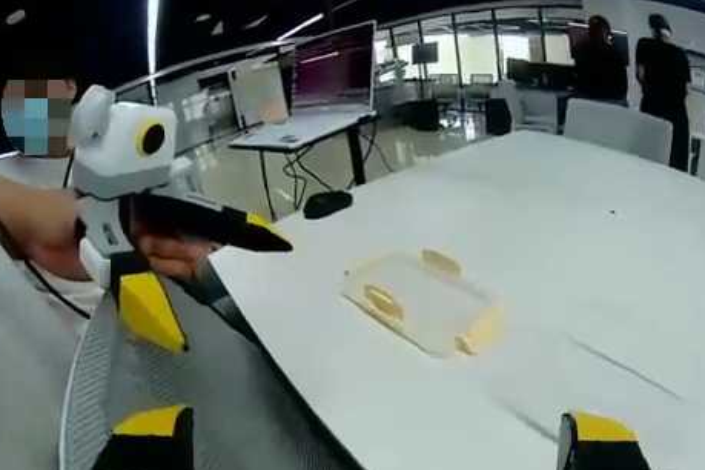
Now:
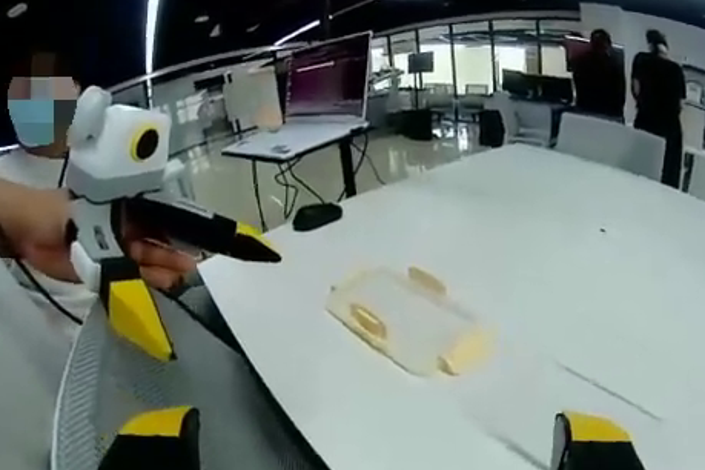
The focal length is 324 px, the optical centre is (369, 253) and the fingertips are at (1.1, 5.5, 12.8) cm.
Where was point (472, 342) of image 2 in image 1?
[487, 321]
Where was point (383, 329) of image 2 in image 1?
[398, 310]
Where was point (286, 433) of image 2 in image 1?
[306, 422]
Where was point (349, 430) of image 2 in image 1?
[368, 415]
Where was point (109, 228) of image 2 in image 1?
[118, 224]
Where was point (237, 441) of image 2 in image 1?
[251, 433]
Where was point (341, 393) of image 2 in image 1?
[359, 377]
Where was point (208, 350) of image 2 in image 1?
[222, 341]
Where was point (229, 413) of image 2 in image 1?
[243, 405]
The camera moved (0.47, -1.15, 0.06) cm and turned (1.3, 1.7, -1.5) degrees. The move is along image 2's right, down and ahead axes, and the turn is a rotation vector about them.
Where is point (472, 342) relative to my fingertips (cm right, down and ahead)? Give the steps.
In image 1: (487, 321)
Lens distortion: too large to triangulate
Estimated depth ≈ 32.7 cm
Right of the camera ≈ 11.0 cm
Down from the camera ≈ 9.6 cm
From the fingertips = (right, down, depth) − fingertips = (11.0, 9.6, 32.7) − (1.1, 5.5, 12.8) = (9.9, 4.1, 19.9) cm
Would closing now pinch that exact spot? no
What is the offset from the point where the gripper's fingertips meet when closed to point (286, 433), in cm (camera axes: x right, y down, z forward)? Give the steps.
In image 1: (306, 422)
Lens distortion: too large to triangulate
Estimated depth ≈ 27.3 cm
Right of the camera ≈ -8.1 cm
Down from the camera ≈ 17.6 cm
From the fingertips = (right, down, depth) − fingertips = (-8.1, 17.6, 27.3) − (1.1, 5.5, 12.8) = (-9.2, 12.1, 14.5) cm
Would closing now pinch that exact spot? no
